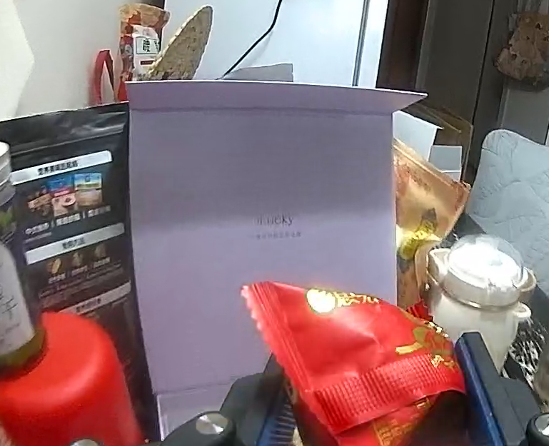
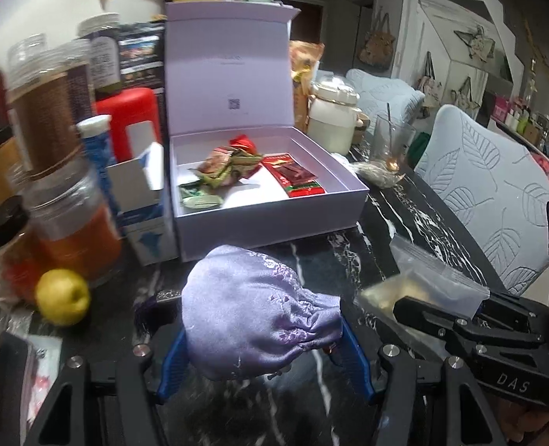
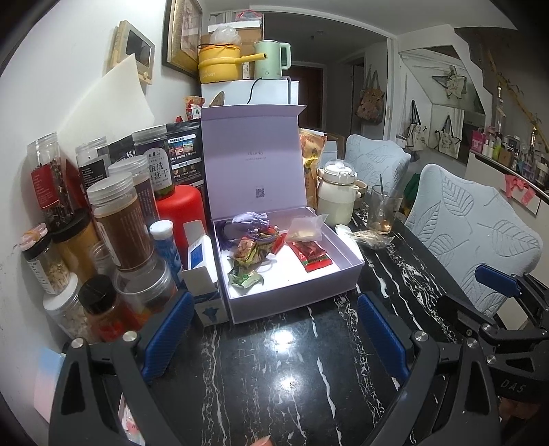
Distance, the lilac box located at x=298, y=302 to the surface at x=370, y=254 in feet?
approximately 0.7 feet
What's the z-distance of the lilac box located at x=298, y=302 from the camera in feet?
approximately 1.0 feet
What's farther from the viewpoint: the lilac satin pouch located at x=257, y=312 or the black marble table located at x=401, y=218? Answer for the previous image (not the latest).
the black marble table
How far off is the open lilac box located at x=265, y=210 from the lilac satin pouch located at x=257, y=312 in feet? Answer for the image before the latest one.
approximately 0.5 feet
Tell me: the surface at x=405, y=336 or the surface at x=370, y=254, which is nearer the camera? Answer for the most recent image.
the surface at x=405, y=336
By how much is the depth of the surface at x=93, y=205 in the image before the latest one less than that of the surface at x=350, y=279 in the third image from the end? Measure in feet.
0.7 feet
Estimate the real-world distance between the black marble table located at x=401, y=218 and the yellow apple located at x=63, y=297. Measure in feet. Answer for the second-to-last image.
approximately 1.4 feet
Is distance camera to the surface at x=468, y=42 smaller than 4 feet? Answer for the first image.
no
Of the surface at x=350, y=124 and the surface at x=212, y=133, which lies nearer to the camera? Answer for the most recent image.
the surface at x=212, y=133
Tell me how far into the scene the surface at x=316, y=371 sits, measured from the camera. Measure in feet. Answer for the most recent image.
approximately 0.7 feet
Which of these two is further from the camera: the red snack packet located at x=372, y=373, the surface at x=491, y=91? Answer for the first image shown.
the surface at x=491, y=91
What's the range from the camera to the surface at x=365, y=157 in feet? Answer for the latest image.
approximately 2.8 feet
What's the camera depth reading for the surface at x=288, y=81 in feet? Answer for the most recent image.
approximately 2.9 feet
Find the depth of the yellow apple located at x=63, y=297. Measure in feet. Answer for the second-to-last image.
approximately 0.4 feet
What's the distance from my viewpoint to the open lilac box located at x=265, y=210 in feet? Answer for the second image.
approximately 0.8 feet
